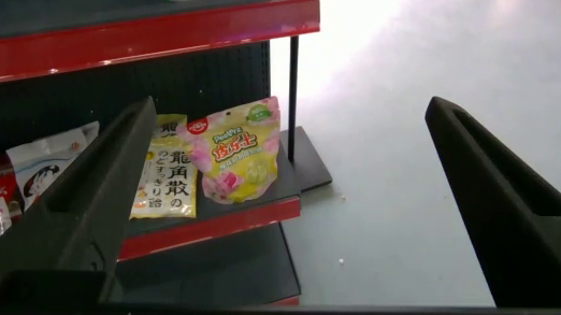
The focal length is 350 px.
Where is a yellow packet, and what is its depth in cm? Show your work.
Location: (231, 139)
Edge pixels: (198, 168), (278, 141)
Size in the image = √((278 - 198)² + (168 - 141)²) = 84 px
True size ≈ 15.5 cm
Depth = focal length · true size / size in the image = 350 · 15.5 / 84 = 64.6 cm
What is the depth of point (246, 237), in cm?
112.4
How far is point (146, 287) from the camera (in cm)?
103.0
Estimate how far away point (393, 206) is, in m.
1.401
